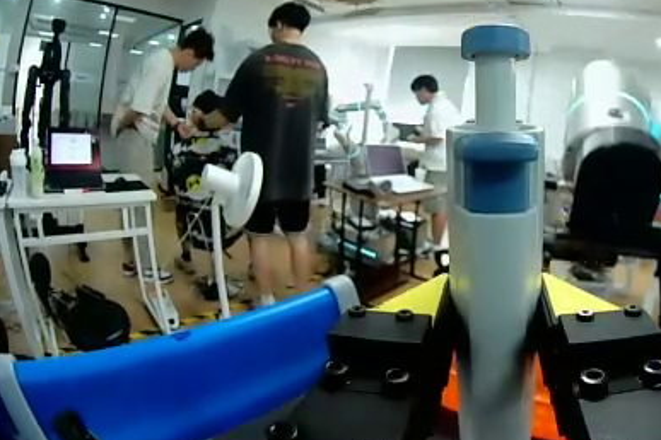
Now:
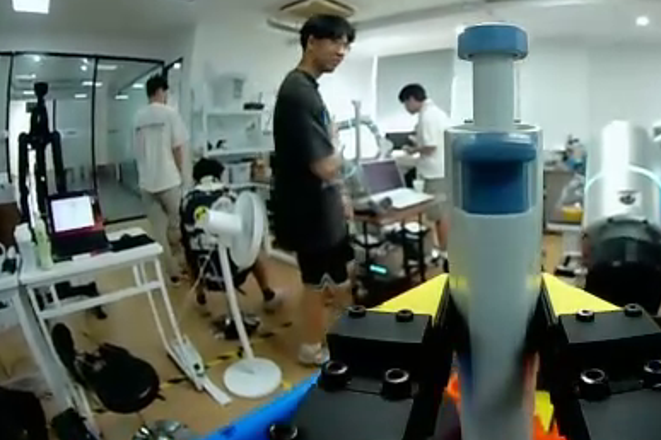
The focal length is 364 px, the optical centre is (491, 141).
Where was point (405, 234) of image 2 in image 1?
[400, 222]
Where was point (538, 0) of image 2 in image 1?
[562, 9]
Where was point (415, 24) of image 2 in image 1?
[437, 18]
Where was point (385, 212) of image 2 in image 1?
[383, 194]
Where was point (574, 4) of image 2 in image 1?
[597, 17]
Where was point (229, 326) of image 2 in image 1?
[211, 287]
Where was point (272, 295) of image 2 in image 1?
[258, 263]
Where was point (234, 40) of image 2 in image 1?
[256, 9]
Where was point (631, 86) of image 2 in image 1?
hidden
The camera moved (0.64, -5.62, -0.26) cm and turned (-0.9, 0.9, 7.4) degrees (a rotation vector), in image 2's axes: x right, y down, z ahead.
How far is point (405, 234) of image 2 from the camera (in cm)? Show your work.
In image 1: (400, 222)
Lens distortion: small
Without the rotation = (400, 222) rotated by (0.9, -0.9, -7.4) degrees = (405, 228)
Parallax in y = 228 − 234 = -6 px, too small to triangulate
Depth by eye ≈ 268.9 cm
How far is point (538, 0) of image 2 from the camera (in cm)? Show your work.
In image 1: (562, 9)
Lens distortion: too large to triangulate
Depth by eye ≈ 369.0 cm
